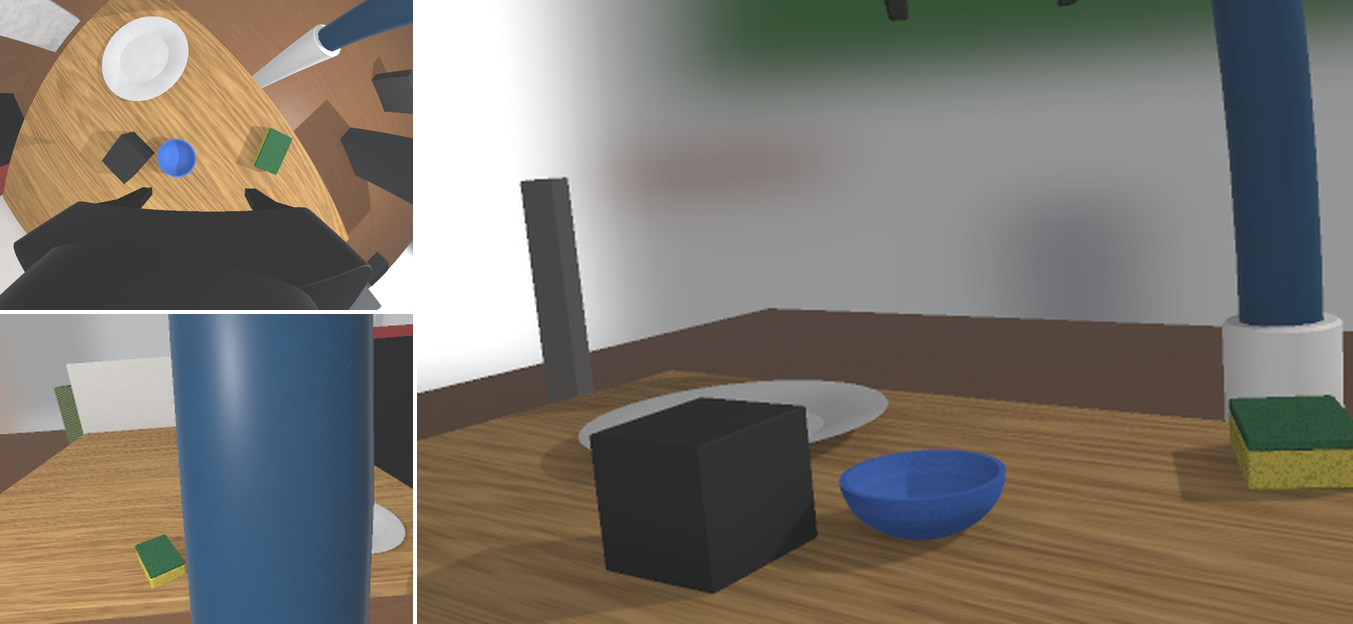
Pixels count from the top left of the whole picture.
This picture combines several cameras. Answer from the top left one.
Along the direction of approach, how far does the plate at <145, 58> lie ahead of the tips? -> 222 millimetres forward.
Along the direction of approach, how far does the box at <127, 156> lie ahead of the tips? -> 174 millimetres forward.
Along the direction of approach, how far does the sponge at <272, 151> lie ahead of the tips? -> 219 millimetres forward.
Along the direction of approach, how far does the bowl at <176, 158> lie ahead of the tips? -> 238 millimetres forward.
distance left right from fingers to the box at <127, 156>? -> 147 millimetres left.
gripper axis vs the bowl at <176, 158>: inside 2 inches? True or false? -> False
